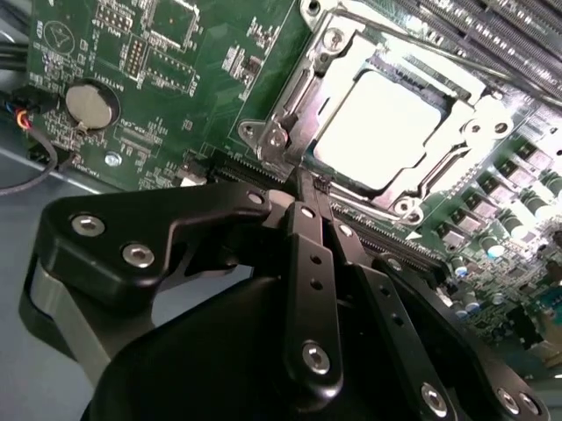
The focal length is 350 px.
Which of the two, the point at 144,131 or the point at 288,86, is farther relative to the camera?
the point at 144,131

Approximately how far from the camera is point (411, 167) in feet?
0.508

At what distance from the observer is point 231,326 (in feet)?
0.232

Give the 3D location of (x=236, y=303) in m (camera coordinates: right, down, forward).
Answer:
(-0.010, 0.021, 0.077)

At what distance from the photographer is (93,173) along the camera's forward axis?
17.6cm

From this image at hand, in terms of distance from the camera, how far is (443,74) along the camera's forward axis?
0.136 metres

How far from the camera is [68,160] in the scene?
169 millimetres

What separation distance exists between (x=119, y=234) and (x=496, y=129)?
0.508ft

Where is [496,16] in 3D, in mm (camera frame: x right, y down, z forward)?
(78, -69, 123)

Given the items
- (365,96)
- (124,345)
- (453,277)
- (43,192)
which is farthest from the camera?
(453,277)

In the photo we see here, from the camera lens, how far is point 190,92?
0.490 ft

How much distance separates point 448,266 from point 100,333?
0.598 feet

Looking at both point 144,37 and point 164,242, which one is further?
point 144,37

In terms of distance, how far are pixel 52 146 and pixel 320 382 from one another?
0.156 m

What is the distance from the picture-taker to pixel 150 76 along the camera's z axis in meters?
0.146

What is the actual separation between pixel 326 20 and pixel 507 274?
171 mm

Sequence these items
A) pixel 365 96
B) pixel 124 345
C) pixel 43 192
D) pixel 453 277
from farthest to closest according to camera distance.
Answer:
pixel 453 277 → pixel 43 192 → pixel 365 96 → pixel 124 345

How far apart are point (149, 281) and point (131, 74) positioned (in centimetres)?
11.3

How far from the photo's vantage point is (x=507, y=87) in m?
0.138

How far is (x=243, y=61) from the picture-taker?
0.460 feet

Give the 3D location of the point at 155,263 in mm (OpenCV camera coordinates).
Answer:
(-25, 11, 70)

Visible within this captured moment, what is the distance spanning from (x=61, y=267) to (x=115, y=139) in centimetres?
11.4

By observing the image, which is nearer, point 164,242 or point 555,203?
point 164,242
